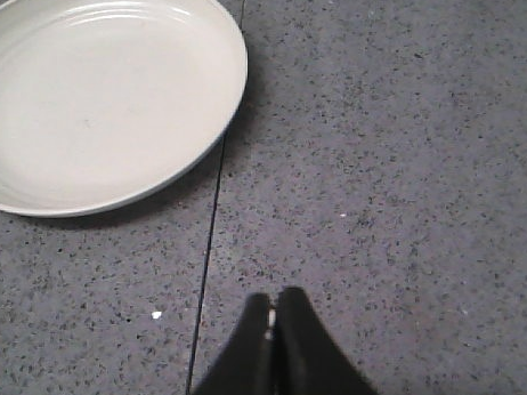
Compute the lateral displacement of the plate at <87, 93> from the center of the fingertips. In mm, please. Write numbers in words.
Left: one hundred twenty-three millimetres
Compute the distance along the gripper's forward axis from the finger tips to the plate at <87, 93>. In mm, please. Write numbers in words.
Two hundred sixty-seven millimetres
